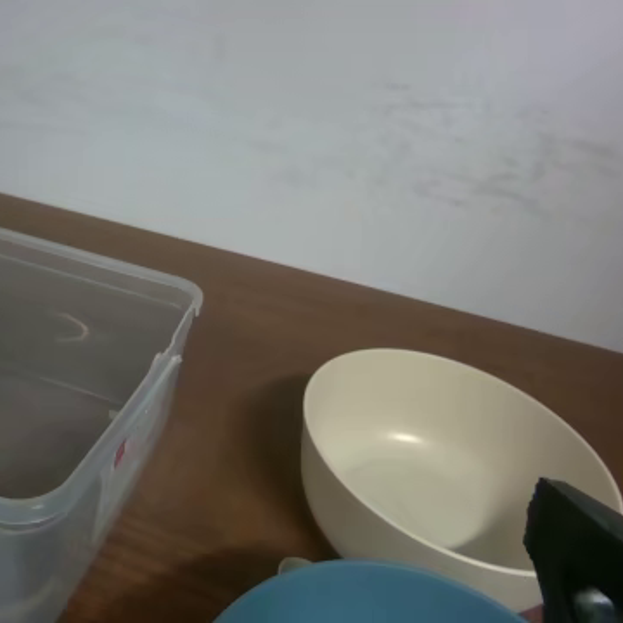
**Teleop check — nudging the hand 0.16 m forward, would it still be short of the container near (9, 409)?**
Yes

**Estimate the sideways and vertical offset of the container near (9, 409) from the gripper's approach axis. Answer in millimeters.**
141 left, then 135 down

